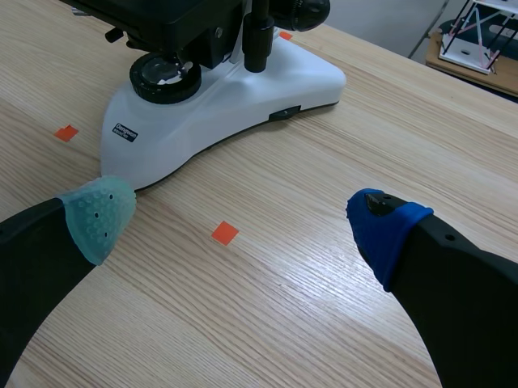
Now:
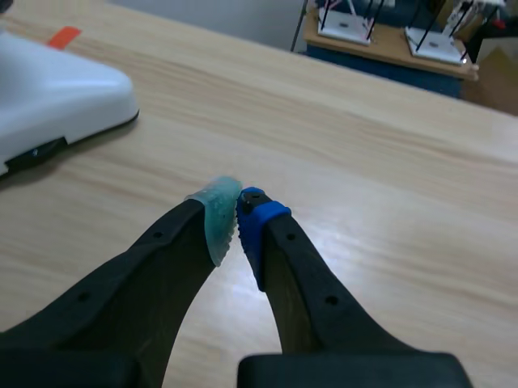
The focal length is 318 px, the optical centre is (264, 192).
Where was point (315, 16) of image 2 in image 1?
[437, 41]
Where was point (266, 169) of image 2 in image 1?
[424, 154]
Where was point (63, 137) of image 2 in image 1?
[300, 106]
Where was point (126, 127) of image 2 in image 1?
[328, 107]
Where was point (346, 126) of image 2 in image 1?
[485, 136]
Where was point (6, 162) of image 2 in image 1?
[269, 115]
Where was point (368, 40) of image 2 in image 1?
[489, 69]
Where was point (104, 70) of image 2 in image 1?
[331, 67]
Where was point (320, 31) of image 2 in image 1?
[442, 55]
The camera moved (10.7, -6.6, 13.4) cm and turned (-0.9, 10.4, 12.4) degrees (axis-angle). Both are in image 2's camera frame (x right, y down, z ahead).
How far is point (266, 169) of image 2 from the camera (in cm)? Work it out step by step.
In image 1: (424, 154)
Lens distortion: small
Without the rotation = (424, 154) rotated by (0.9, -10.4, -12.4) degrees = (346, 126)
Disparity in x = 346 - 266 = 80 px
Pixels from centre = 346 - 264 = 82 px
Depth = (focal length * move right - pixels from centre * move ahead) / disparity = (318 * 10.7 - 82 * 13.4) / 80 = (3402.6 - 1098.8) / 80 = 2303.8 / 80 = 28.8 cm
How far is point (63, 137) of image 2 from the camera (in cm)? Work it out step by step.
In image 1: (300, 106)
Lens distortion: small
Without the rotation = (300, 106) rotated by (0.9, -10.4, -12.4) degrees = (223, 101)
Disparity in x = 223 - 63 = 160 px
Pixels from centre = 223 - 264 = -41 px
Depth = (focal length * move right - pixels from centre * move ahead) / disparity = (318 * 10.7 - (-41) * 13.4) / 160 = (3402.6 - (-549.4)) / 160 = 3952 / 160 = 24.7 cm
